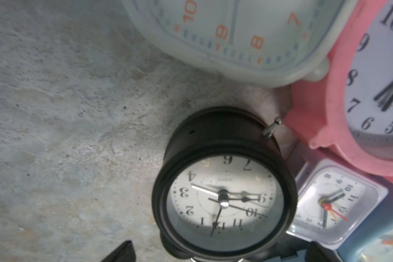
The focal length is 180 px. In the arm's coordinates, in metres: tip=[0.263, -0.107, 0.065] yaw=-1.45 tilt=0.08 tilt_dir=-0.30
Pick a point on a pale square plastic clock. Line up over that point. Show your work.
Pale square plastic clock: at (230, 16)
Where the gripper would land: (219, 215)
Offset right in the picture ≈ 0.006 m
Offset up in the picture ≈ 0.102 m
Picture right, in the arm's axes = (cos(yaw), sin(yaw)) = (cos(-1.45), sin(-1.45)) = (0.121, -0.993)
Picture up, in the arm's axes = (-sin(yaw), cos(yaw)) = (0.993, 0.121)
Move = offset right × picture right + offset up × picture up = 0.006 × (0.121, -0.993) + 0.102 × (0.993, 0.121) = (0.102, 0.006) m
Target = tip + move = (0.263, -0.107) + (0.102, 0.006) = (0.365, -0.101) m
Distance to move = √(0.102² + 0.006²) = 0.102 m
Lined up already (within 0.02 m)? 0.102 ≥ 0.02, so no
